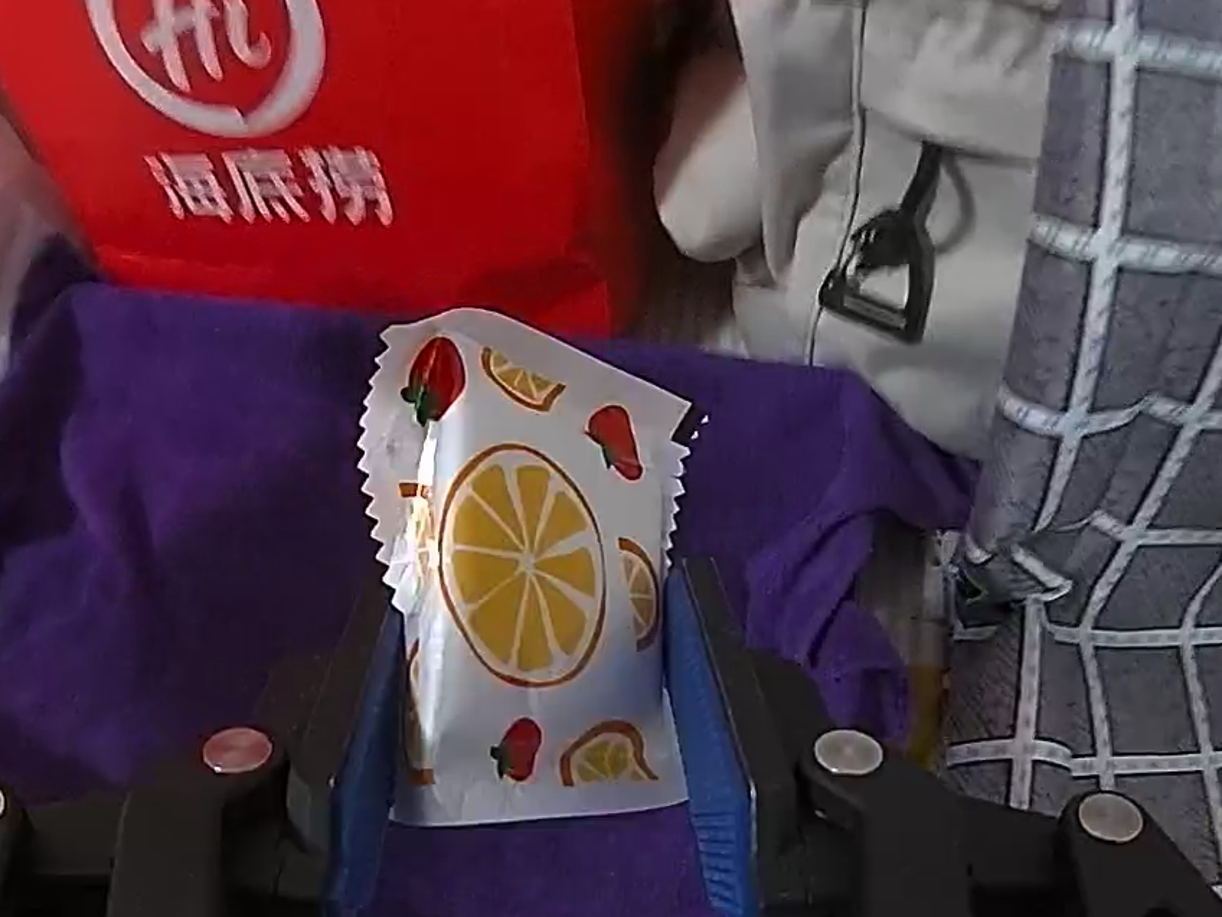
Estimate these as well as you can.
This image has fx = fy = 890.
Input: Quick one: is the fruit-print packet closer to the lens than the checked grey cloth located at [1144, 642], or farther?
Output: Closer
Input: hey, in this photo is the purple towel located at [144, 525] on the left or right side of the checked grey cloth located at [1144, 642]?
Output: Left
Input: Left or right: which way does the checked grey cloth located at [1144, 642] travel to reach the fruit-print packet in this shot?
Output: Left
Input: is the fruit-print packet more than 2 cm across
Output: Yes
